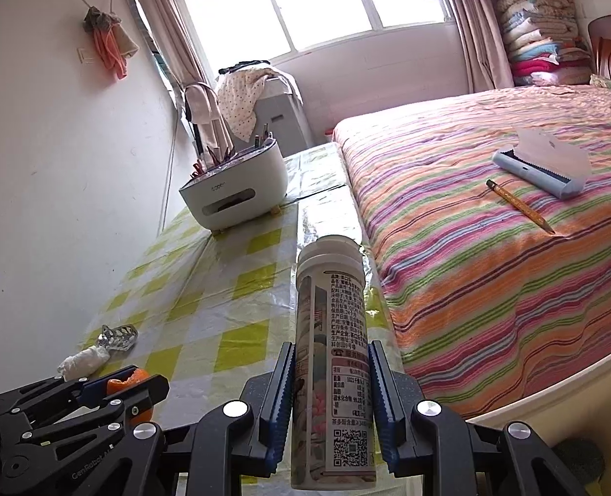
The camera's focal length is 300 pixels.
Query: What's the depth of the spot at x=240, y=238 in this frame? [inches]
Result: From the viewpoint of this photo, the spot at x=240, y=238 is 20.5 inches away.
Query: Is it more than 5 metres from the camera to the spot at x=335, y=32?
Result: no
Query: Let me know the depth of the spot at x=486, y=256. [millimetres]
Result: The spot at x=486, y=256 sits 248 millimetres from the camera.
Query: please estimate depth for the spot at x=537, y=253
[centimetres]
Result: From where the picture was taken, the spot at x=537, y=253 is about 22.5 centimetres away.
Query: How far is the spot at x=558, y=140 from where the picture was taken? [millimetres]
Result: The range from the camera to the spot at x=558, y=140 is 278 millimetres.
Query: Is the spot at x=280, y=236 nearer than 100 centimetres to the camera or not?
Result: yes
